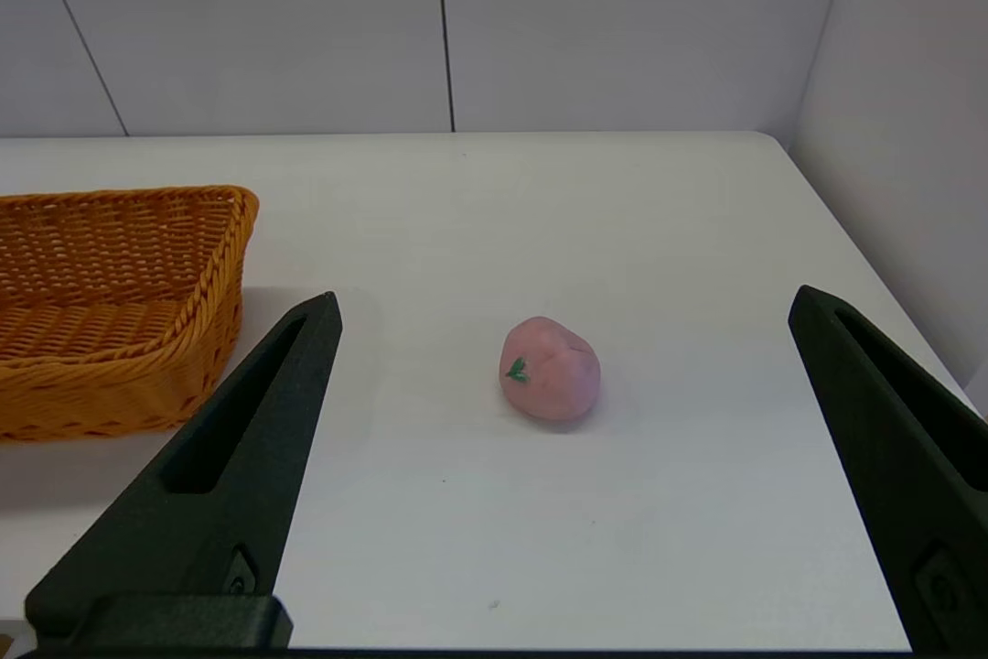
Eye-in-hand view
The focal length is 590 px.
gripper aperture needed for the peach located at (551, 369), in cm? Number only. 6
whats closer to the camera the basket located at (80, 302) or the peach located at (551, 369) peach
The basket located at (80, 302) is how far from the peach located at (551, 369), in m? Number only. 0.35
